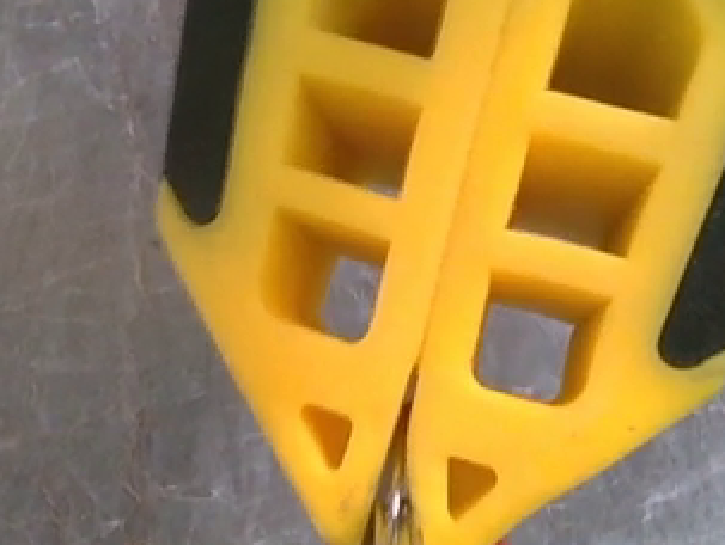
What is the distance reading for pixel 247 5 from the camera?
7.9 centimetres

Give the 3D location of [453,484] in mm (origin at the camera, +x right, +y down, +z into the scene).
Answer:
(9, 20, 87)

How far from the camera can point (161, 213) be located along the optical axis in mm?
85

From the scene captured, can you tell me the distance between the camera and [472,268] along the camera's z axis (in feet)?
0.26

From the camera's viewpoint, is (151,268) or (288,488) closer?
(288,488)

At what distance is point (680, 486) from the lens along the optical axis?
0.892 feet

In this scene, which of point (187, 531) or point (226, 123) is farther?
point (187, 531)

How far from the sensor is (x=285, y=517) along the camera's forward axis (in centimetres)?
27.5

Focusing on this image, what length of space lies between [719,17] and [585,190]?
0.060ft

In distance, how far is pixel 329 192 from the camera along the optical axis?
3.16 inches

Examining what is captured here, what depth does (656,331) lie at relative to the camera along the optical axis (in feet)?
0.25

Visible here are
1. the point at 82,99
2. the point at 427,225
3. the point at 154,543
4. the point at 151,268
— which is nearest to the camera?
the point at 427,225

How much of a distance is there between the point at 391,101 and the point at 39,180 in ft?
1.00

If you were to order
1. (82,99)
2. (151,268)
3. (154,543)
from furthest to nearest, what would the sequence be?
(82,99), (151,268), (154,543)

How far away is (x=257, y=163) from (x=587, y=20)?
30mm

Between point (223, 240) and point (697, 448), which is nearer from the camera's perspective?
point (223, 240)

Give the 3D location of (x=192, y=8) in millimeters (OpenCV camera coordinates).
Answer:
(-14, -22, 80)

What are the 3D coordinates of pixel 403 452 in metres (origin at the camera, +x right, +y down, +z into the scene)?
(0.004, 0.017, 0.087)

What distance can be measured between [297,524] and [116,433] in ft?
0.22

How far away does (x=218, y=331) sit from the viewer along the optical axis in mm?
86

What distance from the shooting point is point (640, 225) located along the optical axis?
0.07 meters

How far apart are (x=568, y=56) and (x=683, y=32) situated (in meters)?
0.01

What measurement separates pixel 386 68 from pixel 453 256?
0.054 ft
